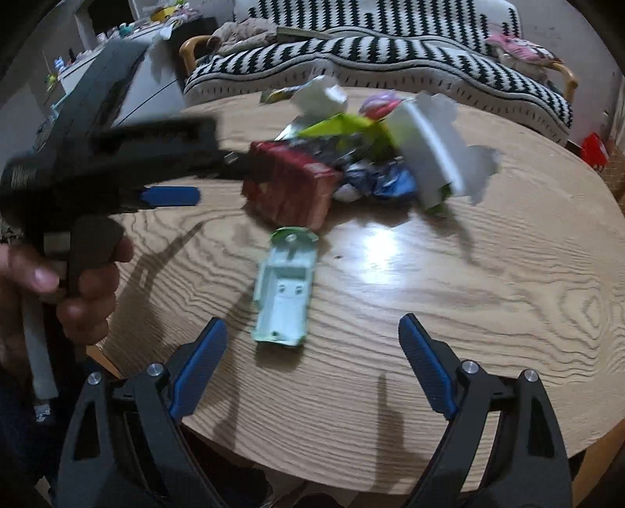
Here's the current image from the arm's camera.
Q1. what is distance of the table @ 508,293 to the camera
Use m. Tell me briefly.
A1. In camera coordinates, the table @ 508,293 has a depth of 0.142 meters.

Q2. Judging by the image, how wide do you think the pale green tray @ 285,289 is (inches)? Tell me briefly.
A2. To grasp the pale green tray @ 285,289, the gripper must open about 1.4 inches.

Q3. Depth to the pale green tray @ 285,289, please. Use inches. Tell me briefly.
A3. From the lens, the pale green tray @ 285,289 is about 6.0 inches away.

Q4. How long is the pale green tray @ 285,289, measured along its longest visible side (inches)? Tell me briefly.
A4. Physically, the pale green tray @ 285,289 is about 2.9 inches in length.

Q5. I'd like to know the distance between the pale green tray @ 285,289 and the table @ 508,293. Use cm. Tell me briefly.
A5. The pale green tray @ 285,289 and the table @ 508,293 sit about 17.4 centimeters from each other.

